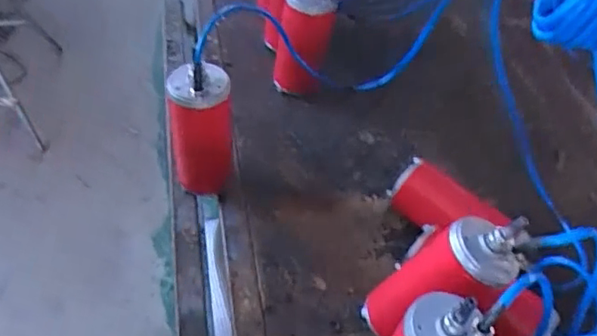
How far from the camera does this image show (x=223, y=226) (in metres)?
0.717

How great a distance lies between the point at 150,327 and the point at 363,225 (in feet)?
2.957

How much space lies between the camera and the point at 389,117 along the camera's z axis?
0.842 metres

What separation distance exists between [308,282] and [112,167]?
1196 mm

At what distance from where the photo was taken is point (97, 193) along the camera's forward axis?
167.0cm

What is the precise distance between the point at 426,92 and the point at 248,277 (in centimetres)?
36.6

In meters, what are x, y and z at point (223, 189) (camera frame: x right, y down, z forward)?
(-0.101, 0.029, 0.749)

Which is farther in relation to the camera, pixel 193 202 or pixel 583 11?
pixel 193 202

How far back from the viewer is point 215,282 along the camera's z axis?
0.675m

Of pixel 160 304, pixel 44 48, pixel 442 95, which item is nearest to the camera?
pixel 442 95

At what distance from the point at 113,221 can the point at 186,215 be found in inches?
38.73

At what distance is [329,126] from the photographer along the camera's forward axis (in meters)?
0.851

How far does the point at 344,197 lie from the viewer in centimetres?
79.3

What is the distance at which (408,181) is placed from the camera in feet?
2.386

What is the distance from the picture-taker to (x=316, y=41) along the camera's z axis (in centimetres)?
87.1

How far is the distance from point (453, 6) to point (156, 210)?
1.130 m

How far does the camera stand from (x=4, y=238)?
5.216ft

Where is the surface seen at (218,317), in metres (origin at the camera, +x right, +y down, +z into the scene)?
(-0.093, 0.172, 0.647)

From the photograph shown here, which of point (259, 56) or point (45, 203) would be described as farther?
point (45, 203)

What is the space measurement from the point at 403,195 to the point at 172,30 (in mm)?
514

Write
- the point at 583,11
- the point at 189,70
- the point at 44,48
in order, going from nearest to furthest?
the point at 583,11, the point at 189,70, the point at 44,48

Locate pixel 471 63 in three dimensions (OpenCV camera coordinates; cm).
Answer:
(23.7, -14.2, 77.8)

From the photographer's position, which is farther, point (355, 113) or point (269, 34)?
point (269, 34)
